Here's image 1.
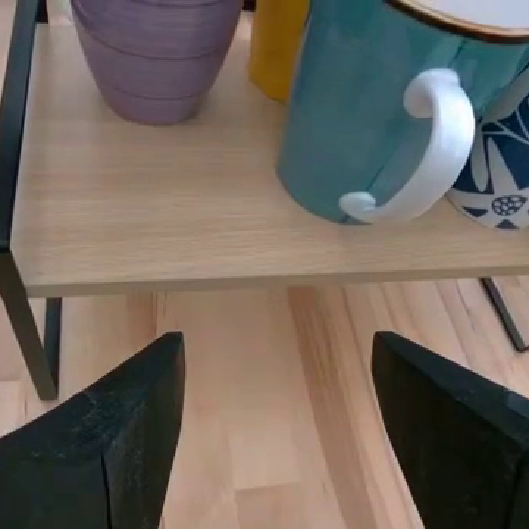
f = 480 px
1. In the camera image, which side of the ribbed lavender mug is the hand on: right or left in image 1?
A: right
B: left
A
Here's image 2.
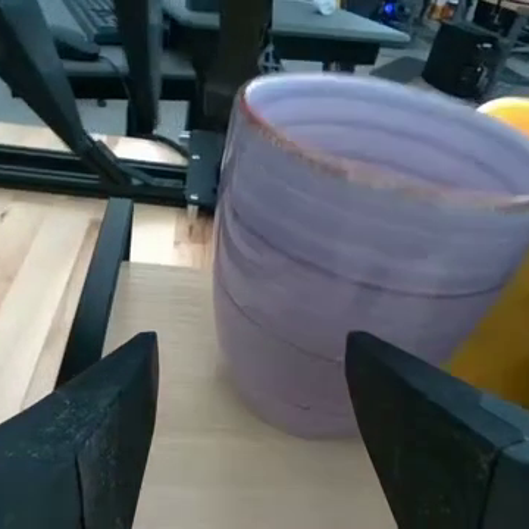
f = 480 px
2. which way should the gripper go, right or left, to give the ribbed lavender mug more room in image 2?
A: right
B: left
B
